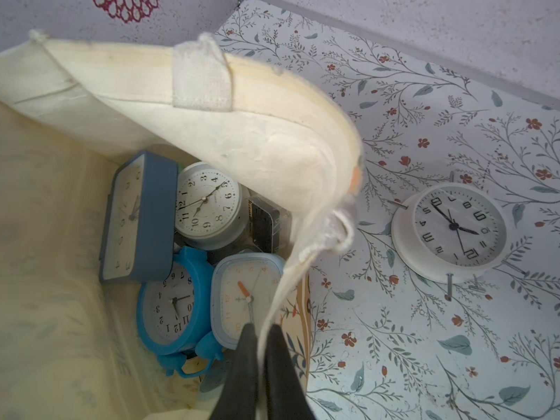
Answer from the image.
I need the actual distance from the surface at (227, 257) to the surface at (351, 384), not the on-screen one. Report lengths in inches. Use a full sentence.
A straight line from the surface at (227, 257) to the surface at (351, 384) would be 8.4 inches long.
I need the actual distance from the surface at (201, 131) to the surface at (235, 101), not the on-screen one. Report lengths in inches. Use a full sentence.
A straight line from the surface at (201, 131) to the surface at (235, 101) would be 1.3 inches long.
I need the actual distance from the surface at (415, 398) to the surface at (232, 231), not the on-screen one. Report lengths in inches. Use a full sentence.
A straight line from the surface at (415, 398) to the surface at (232, 231) would be 11.1 inches long.
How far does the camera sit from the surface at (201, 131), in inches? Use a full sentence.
Seen from the camera, the surface at (201, 131) lies at a depth of 5.9 inches.
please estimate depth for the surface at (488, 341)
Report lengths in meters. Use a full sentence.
The estimated depth of the surface at (488, 341) from the camera is 0.298 meters.
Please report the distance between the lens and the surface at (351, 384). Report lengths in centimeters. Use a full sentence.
From the lens, the surface at (351, 384) is about 30.1 centimeters away.
